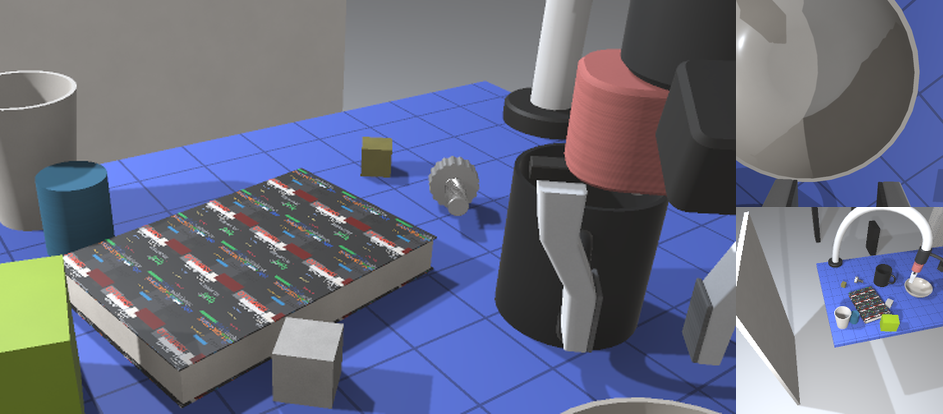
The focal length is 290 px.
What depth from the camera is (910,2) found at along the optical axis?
0.199 meters

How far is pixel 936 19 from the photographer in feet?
0.663

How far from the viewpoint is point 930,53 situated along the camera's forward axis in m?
0.210

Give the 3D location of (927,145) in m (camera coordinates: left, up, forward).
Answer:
(-0.071, -0.034, 0.236)

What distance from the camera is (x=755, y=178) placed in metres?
0.254

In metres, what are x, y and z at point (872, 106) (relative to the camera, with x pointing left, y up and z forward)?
(-0.024, -0.002, 0.212)

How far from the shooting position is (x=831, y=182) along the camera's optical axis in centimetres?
25.2

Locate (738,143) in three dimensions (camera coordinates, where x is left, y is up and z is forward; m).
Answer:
(0.072, -0.028, 0.208)

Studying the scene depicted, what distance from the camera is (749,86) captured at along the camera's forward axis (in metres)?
0.216

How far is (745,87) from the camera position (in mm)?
215

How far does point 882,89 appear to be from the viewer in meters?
0.206

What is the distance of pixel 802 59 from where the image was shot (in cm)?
21.1
